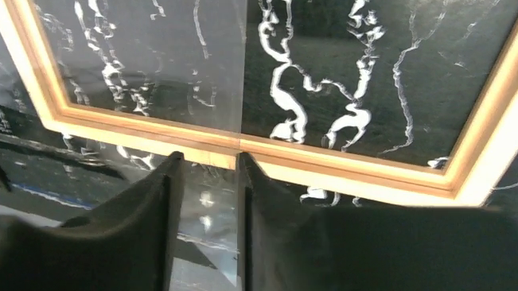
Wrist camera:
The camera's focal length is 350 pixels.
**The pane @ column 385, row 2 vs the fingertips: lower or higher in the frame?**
Higher.

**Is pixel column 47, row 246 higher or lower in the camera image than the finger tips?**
Lower.

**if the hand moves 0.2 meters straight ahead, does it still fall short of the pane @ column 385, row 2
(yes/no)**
No.

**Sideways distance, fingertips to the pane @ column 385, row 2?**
Right: 0.091 meters.

